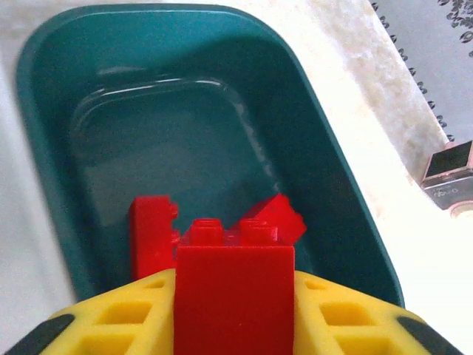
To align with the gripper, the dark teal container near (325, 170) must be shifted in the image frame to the left.
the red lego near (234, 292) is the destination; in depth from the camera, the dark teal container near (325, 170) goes closer
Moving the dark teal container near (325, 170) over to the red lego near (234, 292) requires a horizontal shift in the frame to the left.
